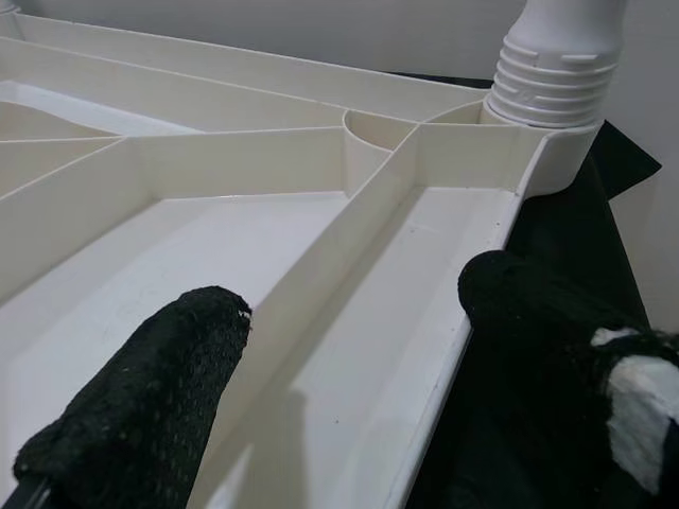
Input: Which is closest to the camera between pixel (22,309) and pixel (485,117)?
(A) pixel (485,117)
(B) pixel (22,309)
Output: (B)
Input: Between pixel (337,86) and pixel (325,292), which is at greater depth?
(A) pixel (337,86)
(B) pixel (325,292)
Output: (A)
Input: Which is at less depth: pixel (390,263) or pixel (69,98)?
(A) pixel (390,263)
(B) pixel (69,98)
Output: (A)
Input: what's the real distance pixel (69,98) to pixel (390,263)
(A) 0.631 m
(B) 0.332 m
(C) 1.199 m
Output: (B)
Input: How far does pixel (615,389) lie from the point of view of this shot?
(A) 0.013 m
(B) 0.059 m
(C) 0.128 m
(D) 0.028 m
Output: (B)
